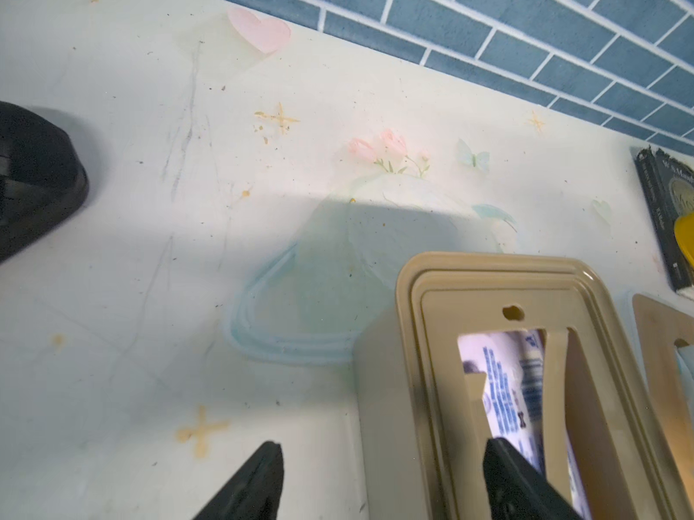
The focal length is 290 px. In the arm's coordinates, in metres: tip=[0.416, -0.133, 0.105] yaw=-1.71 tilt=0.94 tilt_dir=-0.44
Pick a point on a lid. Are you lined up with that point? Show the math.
Lid: at (461, 293)
Going straight down, the gripper lands at: (325, 430)
Offset right in the picture ≈ 0.035 m
Offset up in the picture ≈ 0.052 m
Picture right, in the arm's axes = (cos(yaw), sin(yaw)) = (cos(-1.71), sin(-1.71)) = (-0.139, -0.990)
Picture up, in the arm's axes = (-sin(yaw), cos(yaw)) = (0.990, -0.139)
Move = offset right * picture right + offset up * picture up = 0.035 * (-0.139, -0.990) + 0.052 * (0.990, -0.139) = (0.047, -0.042) m
Goal = tip + move = (0.416, -0.133) + (0.047, -0.042) = (0.463, -0.175) m
Distance to move = sqrt(0.047^2 + (-0.042)^2) = 0.063 m
Lined up (within 0.02 m)? 0.063 >= 0.02, so no
